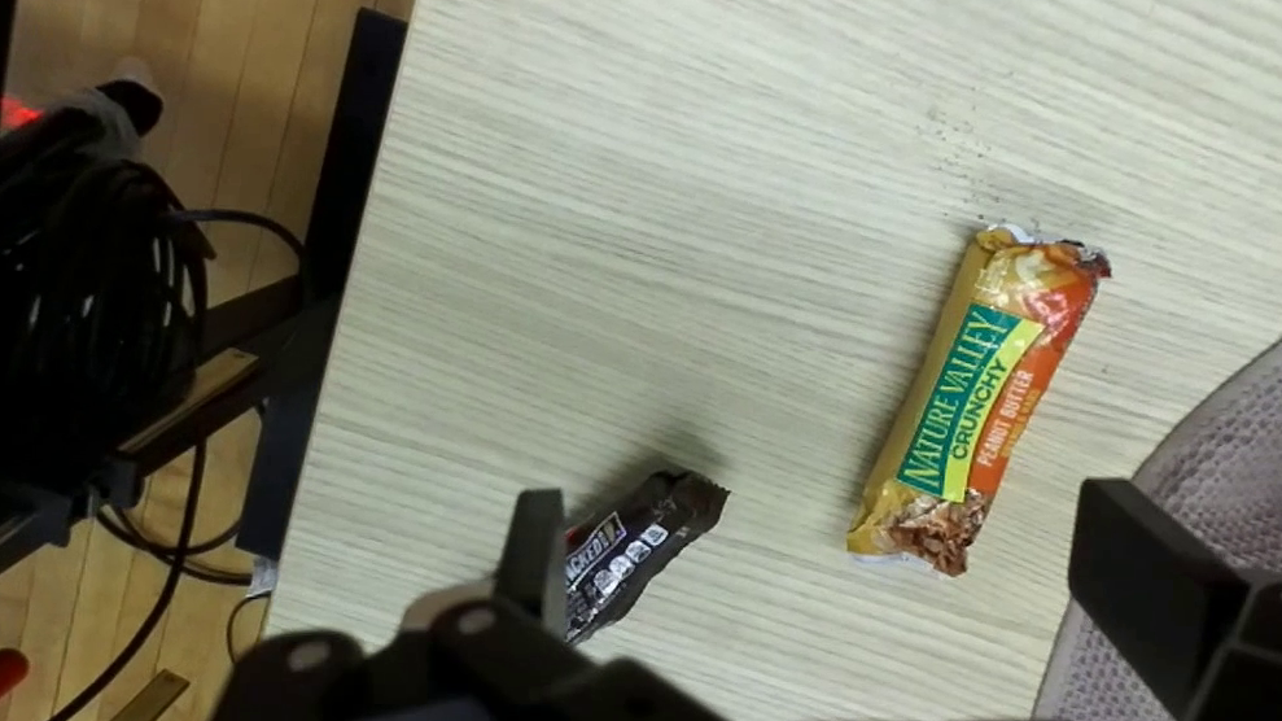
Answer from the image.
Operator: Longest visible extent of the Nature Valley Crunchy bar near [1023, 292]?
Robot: Around 0.120 m long.
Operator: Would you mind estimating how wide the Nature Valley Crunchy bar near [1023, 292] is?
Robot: Around 0.038 m across.
